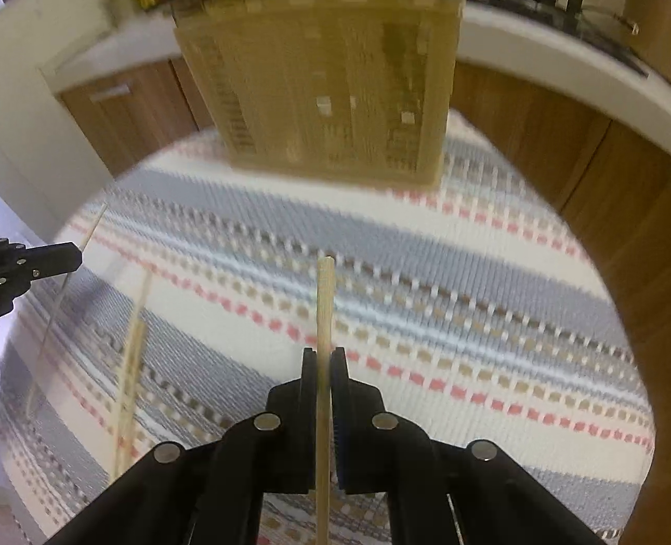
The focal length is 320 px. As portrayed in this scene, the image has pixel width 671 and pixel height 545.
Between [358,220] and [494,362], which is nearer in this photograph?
[494,362]

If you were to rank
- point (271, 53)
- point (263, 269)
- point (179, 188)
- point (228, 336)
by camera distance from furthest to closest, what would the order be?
1. point (179, 188)
2. point (263, 269)
3. point (228, 336)
4. point (271, 53)

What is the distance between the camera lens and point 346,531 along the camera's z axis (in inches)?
5.15

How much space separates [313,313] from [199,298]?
0.083 m

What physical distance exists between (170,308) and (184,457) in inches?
6.65

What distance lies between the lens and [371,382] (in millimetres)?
172

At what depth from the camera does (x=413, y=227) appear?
8.65 inches

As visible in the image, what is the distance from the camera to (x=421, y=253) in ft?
0.687

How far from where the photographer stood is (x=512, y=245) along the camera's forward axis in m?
0.205

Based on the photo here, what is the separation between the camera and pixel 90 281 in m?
0.232

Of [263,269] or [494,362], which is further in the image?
[263,269]

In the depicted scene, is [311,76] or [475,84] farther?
[475,84]

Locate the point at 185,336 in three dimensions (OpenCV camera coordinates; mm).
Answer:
(-102, 43, 197)

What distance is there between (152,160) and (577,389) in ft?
1.441

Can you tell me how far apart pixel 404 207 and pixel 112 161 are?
773 millimetres

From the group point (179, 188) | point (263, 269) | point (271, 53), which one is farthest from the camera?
point (179, 188)

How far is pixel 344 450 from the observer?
0.073m

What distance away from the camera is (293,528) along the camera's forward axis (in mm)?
134

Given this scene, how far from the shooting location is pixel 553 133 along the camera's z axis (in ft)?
0.962

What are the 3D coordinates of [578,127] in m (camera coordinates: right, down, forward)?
(0.287, -0.173, 0.267)

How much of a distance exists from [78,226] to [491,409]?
1.373 feet

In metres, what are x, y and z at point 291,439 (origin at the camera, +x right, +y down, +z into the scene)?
(-0.011, 0.044, 0.076)

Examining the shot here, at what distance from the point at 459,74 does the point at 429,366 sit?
0.995 ft
